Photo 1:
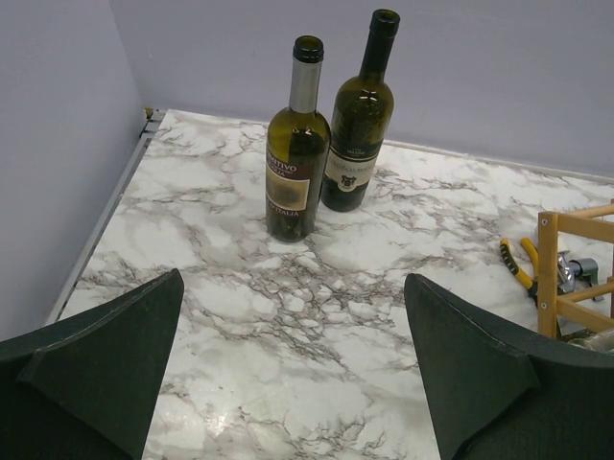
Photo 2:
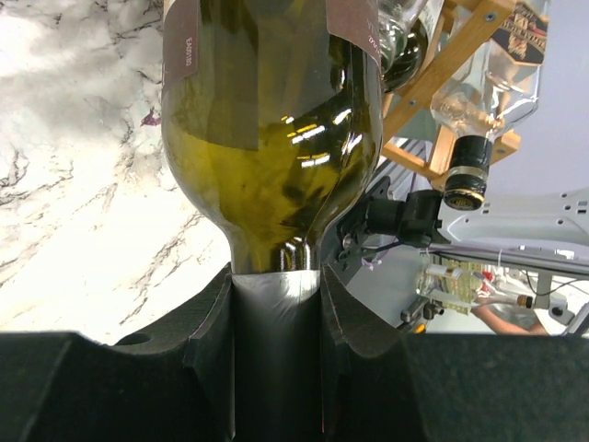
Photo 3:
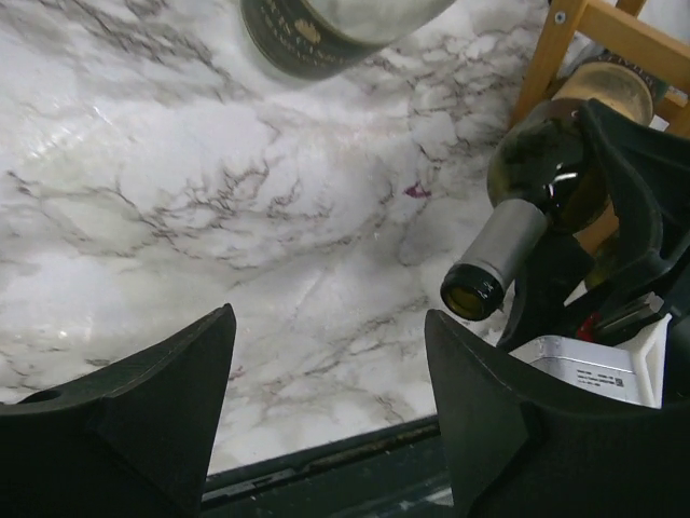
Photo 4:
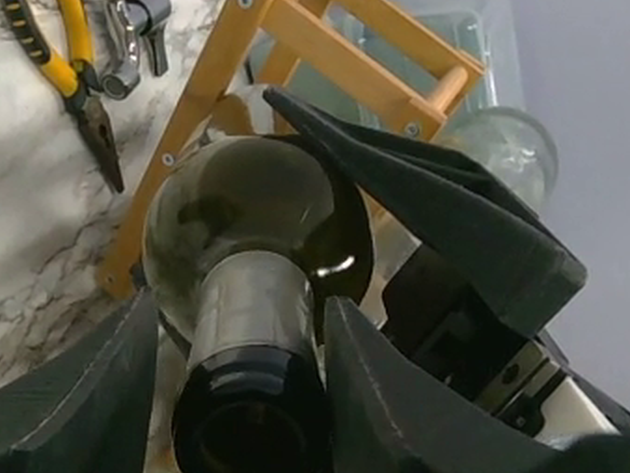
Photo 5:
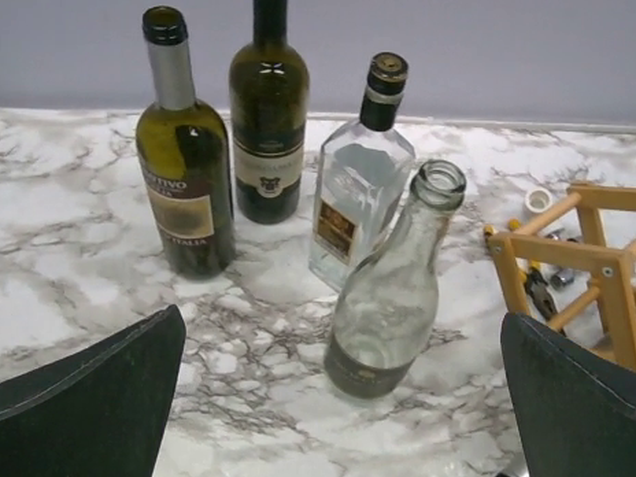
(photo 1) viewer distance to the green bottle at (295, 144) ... 41 centimeters
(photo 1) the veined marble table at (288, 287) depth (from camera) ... 52 centimeters
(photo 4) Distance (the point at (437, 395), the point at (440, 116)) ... 28 centimeters
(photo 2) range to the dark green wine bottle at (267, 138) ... 10 centimeters
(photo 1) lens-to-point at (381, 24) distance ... 38 centimeters
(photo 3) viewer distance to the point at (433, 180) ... 36 centimeters
